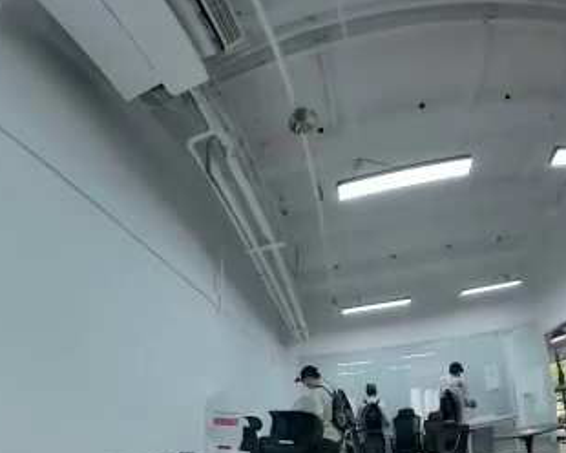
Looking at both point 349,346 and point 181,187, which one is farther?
point 349,346

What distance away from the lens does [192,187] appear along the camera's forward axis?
277.8 centimetres

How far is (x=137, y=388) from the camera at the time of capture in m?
1.09

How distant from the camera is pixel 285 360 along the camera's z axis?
5.22 metres

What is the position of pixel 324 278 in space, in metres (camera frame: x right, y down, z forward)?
(0.802, 0.957, 5.457)

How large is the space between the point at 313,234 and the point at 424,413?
152.11 inches

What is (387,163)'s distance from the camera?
3483 millimetres

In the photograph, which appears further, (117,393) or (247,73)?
(247,73)

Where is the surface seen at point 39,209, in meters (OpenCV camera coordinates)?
(-0.969, -0.148, 0.876)

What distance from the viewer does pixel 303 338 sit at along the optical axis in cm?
536.1

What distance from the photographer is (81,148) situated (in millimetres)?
1272

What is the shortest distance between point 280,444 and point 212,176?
181.4 cm

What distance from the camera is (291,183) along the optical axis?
3.56 metres

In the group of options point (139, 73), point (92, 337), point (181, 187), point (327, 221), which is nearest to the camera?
point (92, 337)

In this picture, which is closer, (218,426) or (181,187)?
(218,426)

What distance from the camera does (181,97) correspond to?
190.5cm

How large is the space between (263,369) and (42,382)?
10.955 ft

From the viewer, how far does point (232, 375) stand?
2.40m

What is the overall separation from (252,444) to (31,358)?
2252mm

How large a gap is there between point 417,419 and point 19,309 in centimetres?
587.1

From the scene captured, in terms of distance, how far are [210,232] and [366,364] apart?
163.20 inches

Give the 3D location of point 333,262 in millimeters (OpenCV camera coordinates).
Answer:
(898, 604, 5151)

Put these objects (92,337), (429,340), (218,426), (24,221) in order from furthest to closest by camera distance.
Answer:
(429,340) → (218,426) → (92,337) → (24,221)
